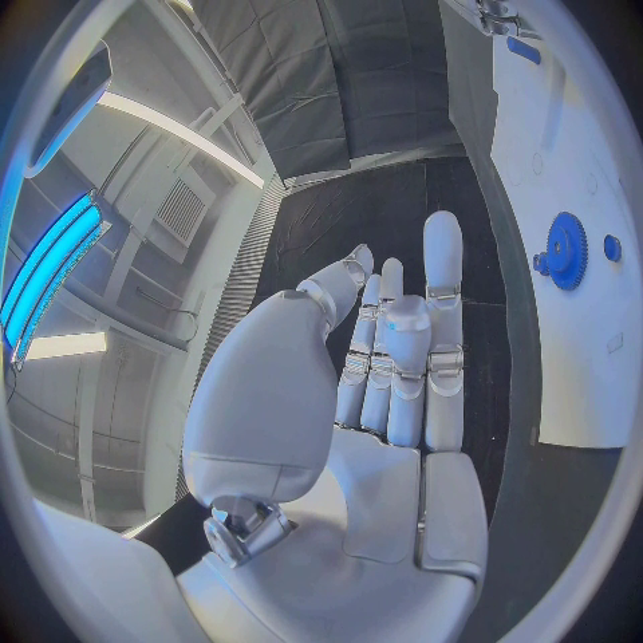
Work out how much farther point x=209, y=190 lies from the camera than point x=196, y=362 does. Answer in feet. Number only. 1.1
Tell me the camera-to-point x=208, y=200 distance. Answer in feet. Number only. 5.4
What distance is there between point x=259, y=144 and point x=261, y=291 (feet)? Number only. 7.3
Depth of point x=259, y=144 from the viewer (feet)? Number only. 6.8
